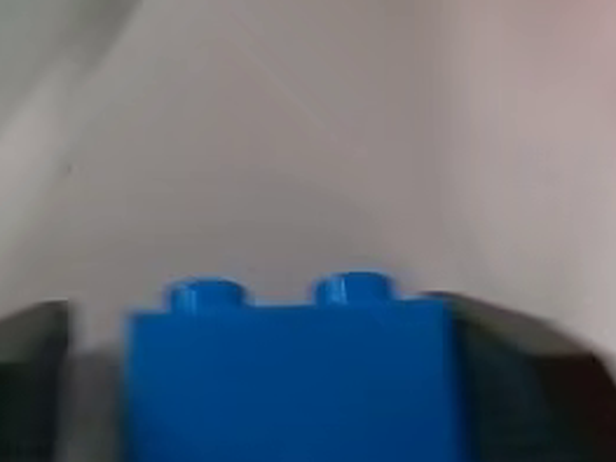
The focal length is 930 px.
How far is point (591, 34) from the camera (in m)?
0.125
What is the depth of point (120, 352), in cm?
10.8
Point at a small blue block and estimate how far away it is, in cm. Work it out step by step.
Location: (293, 411)
Edges: (125, 406), (460, 389)
Span in the image = sqrt((460 - 125)^2 + (406 - 389)^2) = 335 px
Real span ≈ 3.1 cm
Depth = focal length * real span / span in the image = 930 * 3.1 / 335 = 8.6 cm
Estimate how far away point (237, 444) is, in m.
0.085
